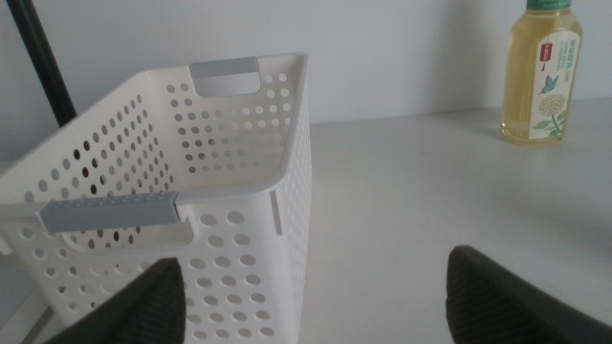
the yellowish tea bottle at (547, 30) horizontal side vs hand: right
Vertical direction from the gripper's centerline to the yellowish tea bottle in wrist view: up
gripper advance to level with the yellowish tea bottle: 0.357 m
